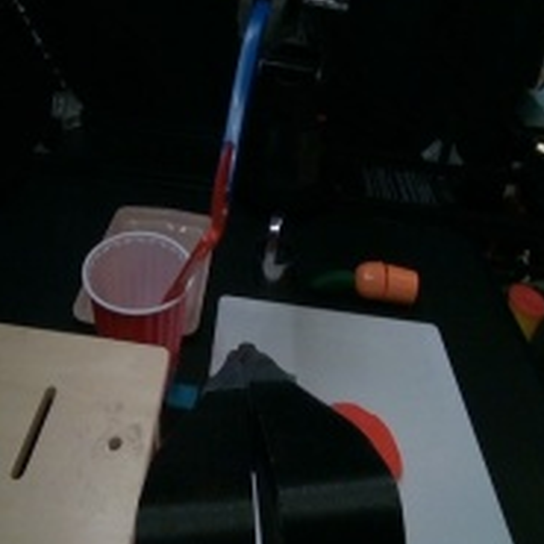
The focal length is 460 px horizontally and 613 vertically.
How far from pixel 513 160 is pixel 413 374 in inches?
20.87

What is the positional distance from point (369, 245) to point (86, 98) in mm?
541

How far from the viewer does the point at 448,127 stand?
858mm

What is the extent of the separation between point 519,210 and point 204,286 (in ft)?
1.909

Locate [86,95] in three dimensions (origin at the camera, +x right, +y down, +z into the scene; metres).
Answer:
(-0.337, -0.241, 0.823)

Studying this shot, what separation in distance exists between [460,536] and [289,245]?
318 mm

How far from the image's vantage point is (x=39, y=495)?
10.34 inches

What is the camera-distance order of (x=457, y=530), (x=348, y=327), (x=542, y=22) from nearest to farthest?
(x=457, y=530)
(x=348, y=327)
(x=542, y=22)

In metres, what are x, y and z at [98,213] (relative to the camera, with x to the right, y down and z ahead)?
(-0.249, -0.063, 0.648)

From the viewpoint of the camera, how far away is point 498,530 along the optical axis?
408mm

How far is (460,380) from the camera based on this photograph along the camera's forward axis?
0.523 meters

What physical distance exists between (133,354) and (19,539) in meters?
0.132

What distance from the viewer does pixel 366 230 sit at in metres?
0.700

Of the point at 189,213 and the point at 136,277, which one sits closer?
the point at 136,277

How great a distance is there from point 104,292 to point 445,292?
43.3cm

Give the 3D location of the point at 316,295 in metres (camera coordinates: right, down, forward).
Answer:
(0.055, 0.023, 0.588)

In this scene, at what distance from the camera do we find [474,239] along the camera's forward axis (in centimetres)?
74.5

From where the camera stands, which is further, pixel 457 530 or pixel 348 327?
pixel 348 327

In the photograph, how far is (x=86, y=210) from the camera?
650 mm

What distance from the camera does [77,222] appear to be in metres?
0.628

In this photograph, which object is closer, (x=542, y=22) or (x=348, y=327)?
(x=348, y=327)

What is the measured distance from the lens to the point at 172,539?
2.69 inches

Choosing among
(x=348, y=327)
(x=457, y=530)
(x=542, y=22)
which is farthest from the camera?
(x=542, y=22)
